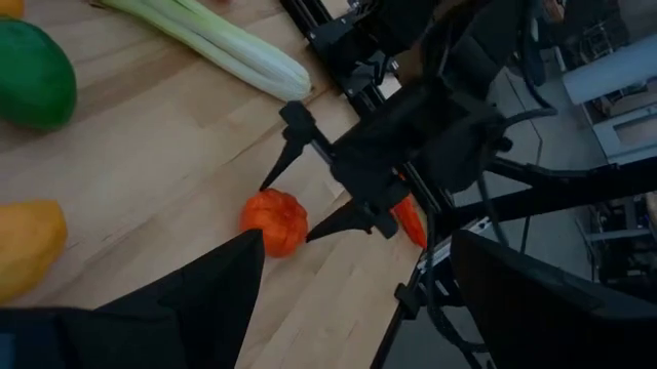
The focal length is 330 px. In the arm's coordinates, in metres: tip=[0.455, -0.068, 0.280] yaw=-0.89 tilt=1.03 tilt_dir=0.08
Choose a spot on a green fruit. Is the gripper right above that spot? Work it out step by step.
Green fruit: pixel (37, 76)
Where the gripper would land: (129, 305)
Offset right in the image ≈ -0.114 m
Offset up in the image ≈ 0.153 m
Image right, in the arm's axes = (cos(yaw), sin(yaw)) = (cos(-0.89), sin(-0.89)) = (0.629, -0.777)
Image up, in the arm's axes = (-sin(yaw), cos(yaw)) = (0.777, 0.629)
Move = offset right × image right + offset up × image up = -0.114 × (0.629, -0.777) + 0.153 × (0.777, 0.629) = (0.047, 0.185) m
Goal = tip + move = (0.455, -0.068) + (0.047, 0.185) = (0.502, 0.117) m
Length of the move = √(0.047² + 0.185²) = 0.191 m
Lined up (within 0.02 m)? 0.191 ≥ 0.02, so no
